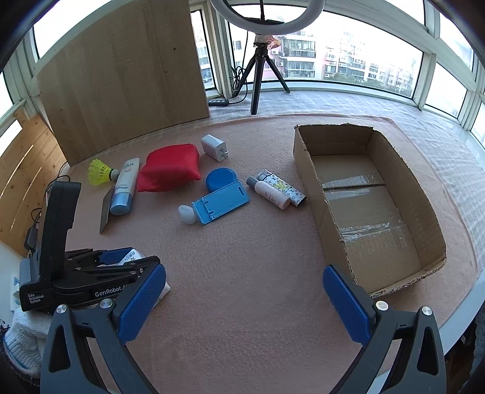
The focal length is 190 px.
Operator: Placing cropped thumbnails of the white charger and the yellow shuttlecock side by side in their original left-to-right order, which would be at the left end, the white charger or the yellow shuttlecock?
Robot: the yellow shuttlecock
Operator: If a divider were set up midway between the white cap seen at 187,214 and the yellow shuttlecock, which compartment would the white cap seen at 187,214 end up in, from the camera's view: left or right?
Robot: right
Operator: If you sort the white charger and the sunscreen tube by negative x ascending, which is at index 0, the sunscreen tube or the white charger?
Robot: the white charger
